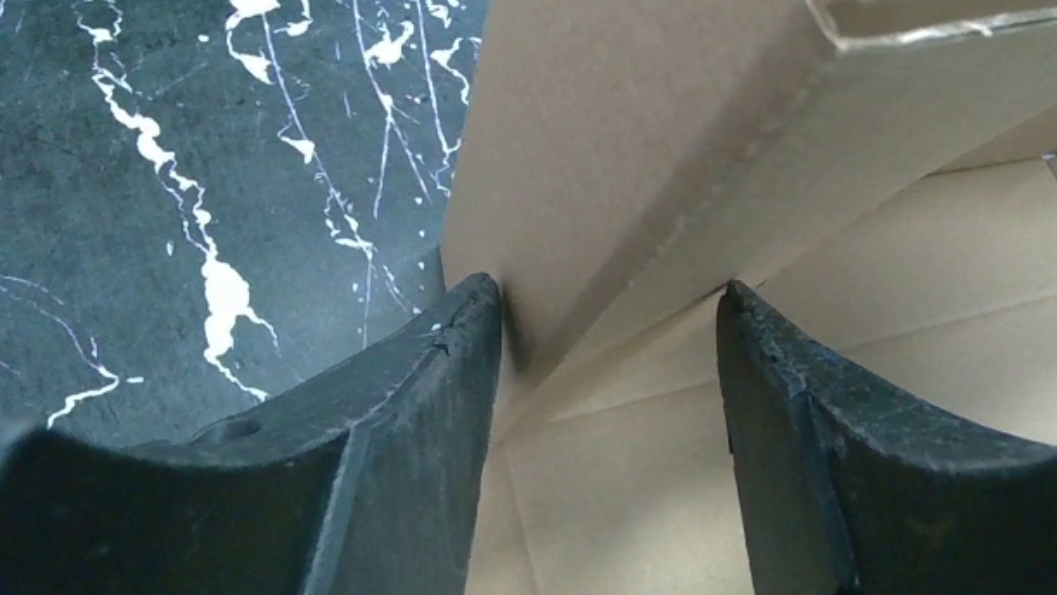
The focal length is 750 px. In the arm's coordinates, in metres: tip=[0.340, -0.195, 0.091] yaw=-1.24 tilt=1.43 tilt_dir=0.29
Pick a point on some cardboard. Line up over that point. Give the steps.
Cardboard: pixel (767, 51)
Where the gripper would land: (606, 298)
Offset right in the picture ≈ -0.010 m, after correcting for the viewing angle (in raw pixels, the point is right of the landing spot)
Offset up in the picture ≈ -0.017 m, after correcting for the viewing angle (in raw pixels, the point is above the landing spot)
Picture right, in the arm's axes = (cos(yaw), sin(yaw)) = (cos(-1.24), sin(-1.24)) = (0.325, -0.946)
Picture up, in the arm's axes = (-sin(yaw), cos(yaw)) = (0.946, 0.325)
Move = offset right · picture right + offset up · picture up = -0.010 · (0.325, -0.946) + (-0.017) · (0.946, 0.325) = (-0.019, 0.004) m
New position = tip + move = (0.340, -0.195) + (-0.019, 0.004) = (0.321, -0.191) m
Distance to move = √((-0.019)² + 0.004²) = 0.019 m
Lined up to begin with (within 0.02 m)? 0.019 < 0.02, so yes
